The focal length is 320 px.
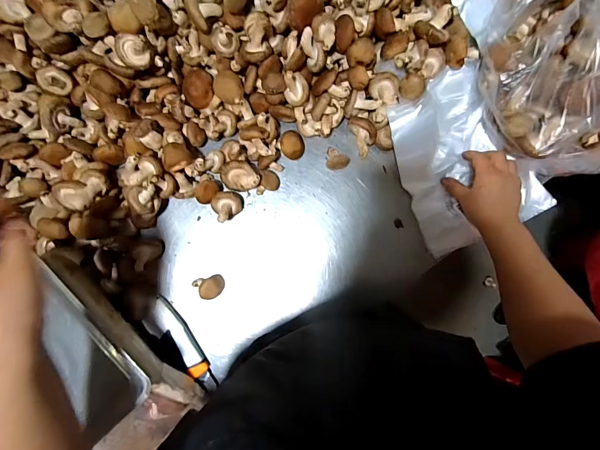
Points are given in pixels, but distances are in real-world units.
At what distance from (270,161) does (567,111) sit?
0.395m

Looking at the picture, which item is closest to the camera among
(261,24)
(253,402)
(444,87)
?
(253,402)

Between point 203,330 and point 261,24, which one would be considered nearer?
point 261,24

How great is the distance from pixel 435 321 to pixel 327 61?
2.851 ft

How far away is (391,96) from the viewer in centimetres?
45.4

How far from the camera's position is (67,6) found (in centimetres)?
42.2

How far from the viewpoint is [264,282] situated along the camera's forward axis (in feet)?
1.685

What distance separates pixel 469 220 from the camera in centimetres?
47.2

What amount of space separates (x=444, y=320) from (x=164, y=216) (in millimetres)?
892

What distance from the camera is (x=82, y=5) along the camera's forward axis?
42.9 centimetres

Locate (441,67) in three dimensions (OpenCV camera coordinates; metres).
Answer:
(0.201, -0.225, 0.451)

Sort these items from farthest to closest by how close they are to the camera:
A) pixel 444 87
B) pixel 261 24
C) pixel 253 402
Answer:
pixel 444 87 > pixel 261 24 > pixel 253 402

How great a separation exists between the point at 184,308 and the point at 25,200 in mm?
290

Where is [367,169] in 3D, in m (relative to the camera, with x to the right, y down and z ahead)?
(0.110, -0.091, 0.520)

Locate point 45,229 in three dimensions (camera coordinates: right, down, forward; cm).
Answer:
(-35.6, 0.7, 44.3)

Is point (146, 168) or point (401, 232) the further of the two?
point (401, 232)

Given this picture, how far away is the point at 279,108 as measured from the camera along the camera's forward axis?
0.475 meters

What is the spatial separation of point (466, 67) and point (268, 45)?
28.3 centimetres

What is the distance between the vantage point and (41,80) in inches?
18.87

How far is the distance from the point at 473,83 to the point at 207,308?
0.519 meters

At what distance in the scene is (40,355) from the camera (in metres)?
0.278

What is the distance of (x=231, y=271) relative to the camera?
20.25 inches
